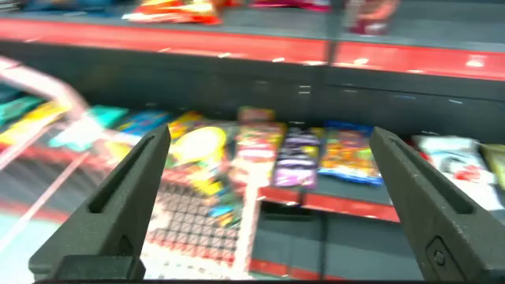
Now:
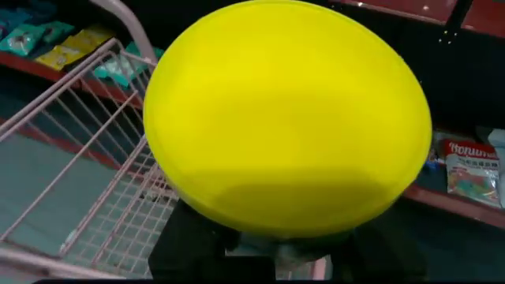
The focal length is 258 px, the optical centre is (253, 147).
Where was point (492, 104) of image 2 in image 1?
[431, 113]
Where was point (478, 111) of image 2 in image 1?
[421, 121]
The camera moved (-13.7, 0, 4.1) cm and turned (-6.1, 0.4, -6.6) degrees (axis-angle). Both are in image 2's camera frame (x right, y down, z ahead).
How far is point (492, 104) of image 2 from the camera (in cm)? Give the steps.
Same point in image 1: (431, 113)
Lens distortion: small
With the camera's turn undone = (431, 113) rotated by (6.1, -0.4, 6.6) degrees = (435, 106)
Disparity in x = 435 - 492 = -57 px
Pixels from centre = 435 - 253 = 182 px
Depth = (focal length · move right - pixels from centre · move ahead) / disparity = (258 · (-13.7) - 182 · 4.1) / (-57) = (-3534.6 - 746.2) / (-57) = -4280.8 / (-57) = 75.1 cm
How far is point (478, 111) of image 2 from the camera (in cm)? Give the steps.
Same point in image 1: (421, 121)
Lens distortion: small
With the camera's turn undone = (421, 121) rotated by (6.1, -0.4, 6.6) degrees = (424, 113)
Disparity in x = 424 - 478 = -54 px
Pixels from centre = 424 - 253 = 171 px
Depth = (focal length · move right - pixels from centre · move ahead) / disparity = (258 · (-13.7) - 171 · 4.1) / (-54) = (-3534.6 - 701.1) / (-54) = -4235.7 / (-54) = 78.4 cm
